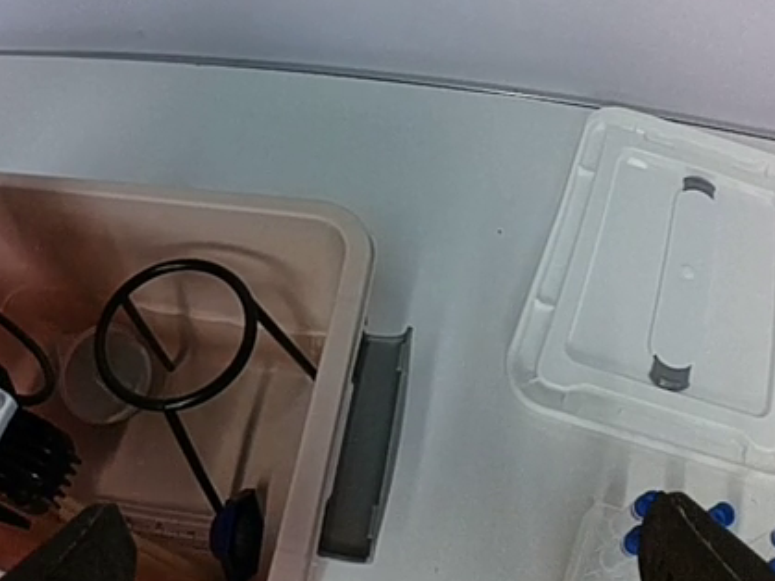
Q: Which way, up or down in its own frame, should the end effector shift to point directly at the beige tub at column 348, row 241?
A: Down
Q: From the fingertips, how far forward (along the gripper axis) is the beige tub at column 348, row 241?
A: About 19.6 centimetres
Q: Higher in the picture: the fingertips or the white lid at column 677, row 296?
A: The white lid at column 677, row 296
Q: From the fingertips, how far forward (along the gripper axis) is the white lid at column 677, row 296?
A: About 29.2 centimetres
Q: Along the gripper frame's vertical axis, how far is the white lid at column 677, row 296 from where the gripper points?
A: 14.8 centimetres down
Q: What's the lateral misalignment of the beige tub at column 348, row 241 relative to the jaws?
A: 1.4 centimetres left
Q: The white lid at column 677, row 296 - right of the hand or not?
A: Yes
